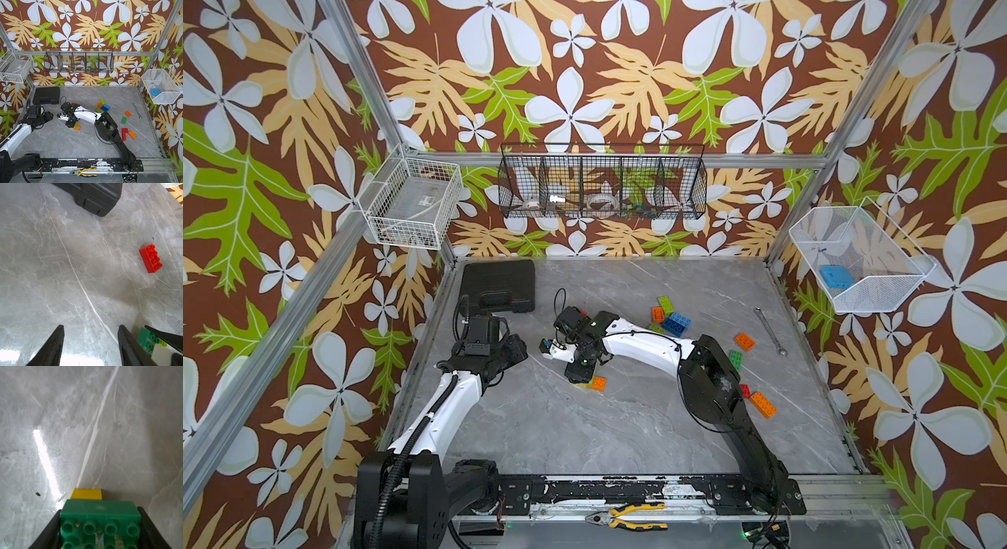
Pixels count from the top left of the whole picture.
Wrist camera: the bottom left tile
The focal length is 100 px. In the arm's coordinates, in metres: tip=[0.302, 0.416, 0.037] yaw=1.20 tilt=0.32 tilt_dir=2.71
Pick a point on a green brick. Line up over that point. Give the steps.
Green brick: at (100, 513)
Where the gripper would land: (93, 515)
Error right in the image ≈ 0.004 m
Error up in the image ≈ 0.014 m
Image right, in the arm's axes = (cos(yaw), sin(yaw)) = (cos(1.20), sin(1.20)) = (0.362, 0.932)
Image up, in the arm's axes = (-sin(yaw), cos(yaw)) = (-0.932, 0.362)
Move = error right · image right + error up · image up = 0.004 · (0.362, 0.932) + 0.014 · (-0.932, 0.362) = (-0.012, 0.009) m
New position = tip + move = (0.302, 0.416) + (-0.012, 0.009) = (0.290, 0.425) m
Length of the move = √((-0.012)² + 0.009²) = 0.015 m
Lined up already (within 0.02 m)? 0.015 < 0.02, so yes
